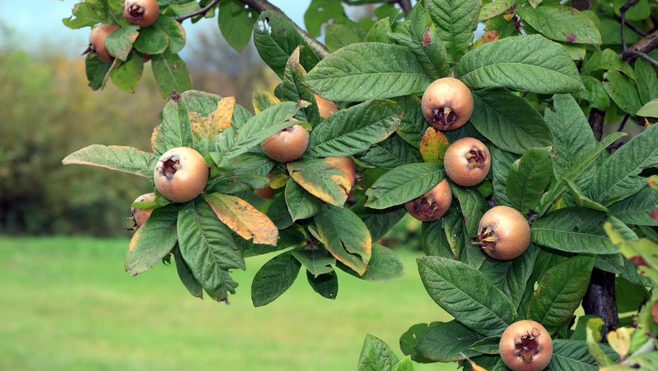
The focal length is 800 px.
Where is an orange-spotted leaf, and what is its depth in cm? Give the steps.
Pixel: (115, 158)
Opposite edges: (66, 156), (154, 163)
Size in the image = sqrt((154 - 66)^2 + (163 - 156)^2) = 88 px
True size: about 6.8 cm
Depth = focal length * true size / size in the image = 800 * 6.8 / 88 = 61.8 cm
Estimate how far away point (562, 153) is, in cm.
68.9
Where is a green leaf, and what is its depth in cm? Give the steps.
Pixel: (368, 73)
Opposite edges: (306, 77), (423, 71)
Size in the image = sqrt((423 - 306)^2 + (77 - 71)^2) = 117 px
True size: about 9.7 cm
Depth = focal length * true size / size in the image = 800 * 9.7 / 117 = 66.3 cm
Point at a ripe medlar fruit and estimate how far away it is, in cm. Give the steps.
Pixel: (181, 174)
Opposite edges: (164, 197), (197, 151)
Size in the image = sqrt((197 - 164)^2 + (197 - 151)^2) = 57 px
True size: about 4.1 cm
Depth = focal length * true size / size in the image = 800 * 4.1 / 57 = 57.5 cm
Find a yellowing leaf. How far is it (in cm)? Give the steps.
Pixel: (243, 218)
Opposite edges: (204, 194), (276, 240)
Size in the image = sqrt((276 - 204)^2 + (240 - 194)^2) = 85 px
True size: about 6.2 cm
Depth = focal length * true size / size in the image = 800 * 6.2 / 85 = 58.4 cm
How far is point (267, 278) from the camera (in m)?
0.679
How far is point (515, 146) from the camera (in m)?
0.668
